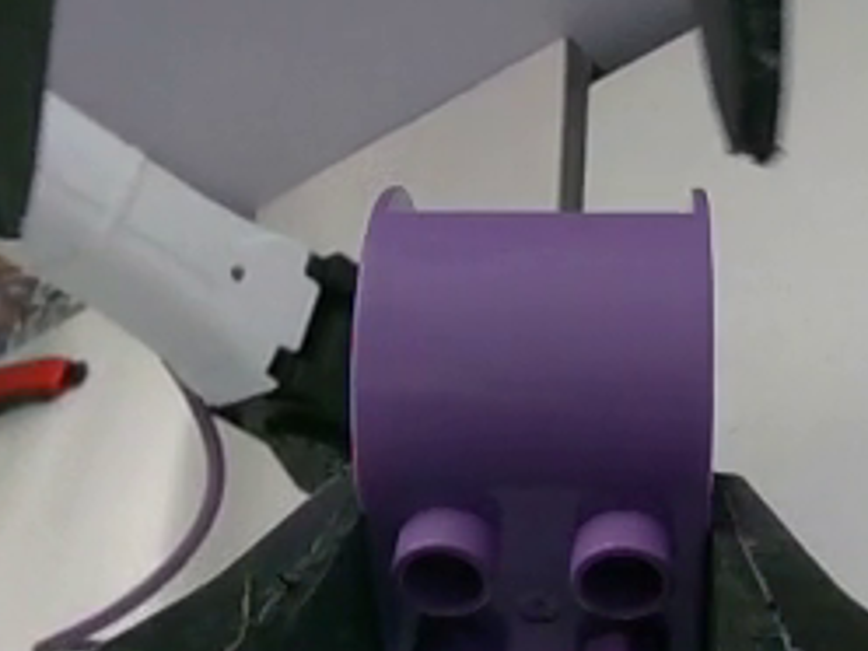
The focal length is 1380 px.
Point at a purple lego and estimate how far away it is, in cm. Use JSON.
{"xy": [533, 351], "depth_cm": 11.9}
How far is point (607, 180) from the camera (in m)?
0.747
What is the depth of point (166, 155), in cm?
93.0
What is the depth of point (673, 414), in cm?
11.9
